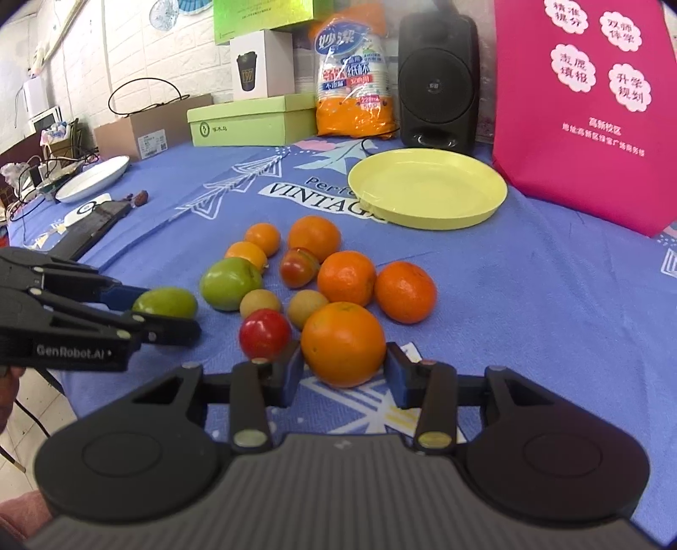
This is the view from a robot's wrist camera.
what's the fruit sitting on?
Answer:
a table with a blue printed cloth
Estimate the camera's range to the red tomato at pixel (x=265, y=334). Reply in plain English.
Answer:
Seen from the camera, the red tomato at pixel (x=265, y=334) lies at a depth of 16.5 cm.
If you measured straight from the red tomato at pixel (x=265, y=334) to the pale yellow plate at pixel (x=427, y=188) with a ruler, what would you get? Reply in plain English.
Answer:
The direct distance between the red tomato at pixel (x=265, y=334) and the pale yellow plate at pixel (x=427, y=188) works out to 27.5 cm.
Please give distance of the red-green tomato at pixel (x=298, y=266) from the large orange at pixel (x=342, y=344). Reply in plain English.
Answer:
The direct distance between the red-green tomato at pixel (x=298, y=266) and the large orange at pixel (x=342, y=344) works out to 11.2 cm.
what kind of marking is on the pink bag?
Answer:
white Chinese text, some on scalloped badges
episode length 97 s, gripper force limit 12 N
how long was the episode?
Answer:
97 s
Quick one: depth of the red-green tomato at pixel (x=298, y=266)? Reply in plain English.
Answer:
The photo places the red-green tomato at pixel (x=298, y=266) at a depth of 22.7 cm.
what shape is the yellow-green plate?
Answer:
It's round and shallow with a low rim.
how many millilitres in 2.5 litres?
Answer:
2500 mL
